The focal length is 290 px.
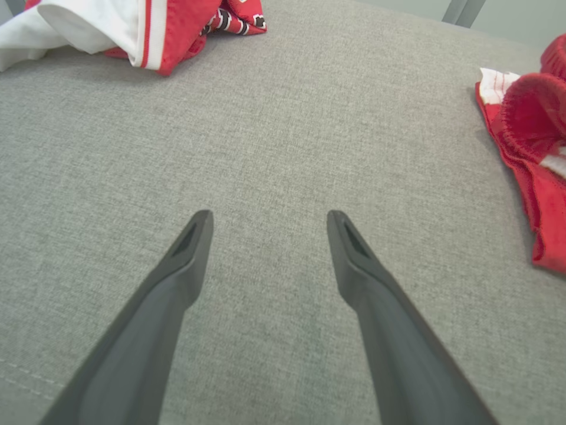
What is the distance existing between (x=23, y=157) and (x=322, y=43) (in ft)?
0.781

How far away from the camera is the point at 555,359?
0.435 ft

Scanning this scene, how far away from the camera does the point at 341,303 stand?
0.133 metres

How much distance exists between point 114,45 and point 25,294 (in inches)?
6.05

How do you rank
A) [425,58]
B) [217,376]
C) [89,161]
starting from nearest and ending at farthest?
1. [217,376]
2. [89,161]
3. [425,58]

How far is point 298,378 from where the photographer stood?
0.390ft

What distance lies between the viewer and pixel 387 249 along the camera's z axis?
0.147 meters

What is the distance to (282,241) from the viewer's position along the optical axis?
14.3 cm

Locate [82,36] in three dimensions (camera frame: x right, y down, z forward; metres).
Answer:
(-0.123, -0.109, 0.160)

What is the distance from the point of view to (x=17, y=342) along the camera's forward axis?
4.37 inches

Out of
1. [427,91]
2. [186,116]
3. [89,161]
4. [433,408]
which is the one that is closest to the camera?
[433,408]

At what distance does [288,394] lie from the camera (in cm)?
11.6

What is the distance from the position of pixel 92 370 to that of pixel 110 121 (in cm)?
16.0

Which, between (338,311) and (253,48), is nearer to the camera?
(338,311)

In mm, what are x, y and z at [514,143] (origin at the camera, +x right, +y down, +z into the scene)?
(141, -42, 180)

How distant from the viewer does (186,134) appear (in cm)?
16.8

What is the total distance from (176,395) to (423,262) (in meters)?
0.126

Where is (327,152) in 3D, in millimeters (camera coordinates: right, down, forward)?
(27, -36, 174)

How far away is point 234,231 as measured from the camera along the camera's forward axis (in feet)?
0.467

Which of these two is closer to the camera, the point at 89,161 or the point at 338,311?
the point at 338,311

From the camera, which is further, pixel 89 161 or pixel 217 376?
pixel 89 161

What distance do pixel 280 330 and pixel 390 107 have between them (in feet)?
0.549

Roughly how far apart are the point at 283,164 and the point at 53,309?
0.132m
